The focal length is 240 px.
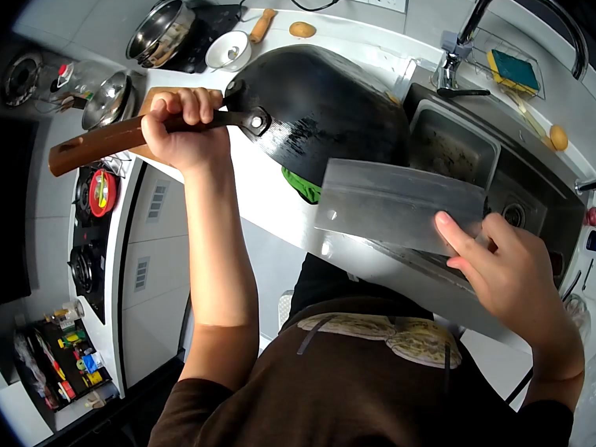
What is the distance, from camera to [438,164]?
0.546 meters

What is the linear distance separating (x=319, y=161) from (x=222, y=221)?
121 millimetres

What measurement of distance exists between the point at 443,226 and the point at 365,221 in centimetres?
7.6

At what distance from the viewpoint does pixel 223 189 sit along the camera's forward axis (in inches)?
9.99

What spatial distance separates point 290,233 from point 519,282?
0.465 m

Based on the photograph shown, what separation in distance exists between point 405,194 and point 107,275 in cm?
114.3

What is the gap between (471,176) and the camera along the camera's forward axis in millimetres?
545

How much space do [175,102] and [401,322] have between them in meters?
0.319

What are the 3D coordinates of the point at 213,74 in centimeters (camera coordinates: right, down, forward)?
(-26.0, -43.7, 58.8)

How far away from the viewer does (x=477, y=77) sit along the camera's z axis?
0.405 m

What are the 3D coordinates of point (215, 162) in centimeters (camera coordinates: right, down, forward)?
(-8.7, -6.3, 23.7)

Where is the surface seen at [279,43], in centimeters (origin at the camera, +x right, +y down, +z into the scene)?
(-6.3, -47.9, 51.2)

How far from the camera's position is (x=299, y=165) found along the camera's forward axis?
254 millimetres

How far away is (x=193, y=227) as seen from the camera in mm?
253

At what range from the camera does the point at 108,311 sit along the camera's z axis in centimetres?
84.3

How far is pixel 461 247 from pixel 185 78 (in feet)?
2.713

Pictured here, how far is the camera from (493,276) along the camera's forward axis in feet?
0.469

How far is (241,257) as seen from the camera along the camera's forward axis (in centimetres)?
28.1
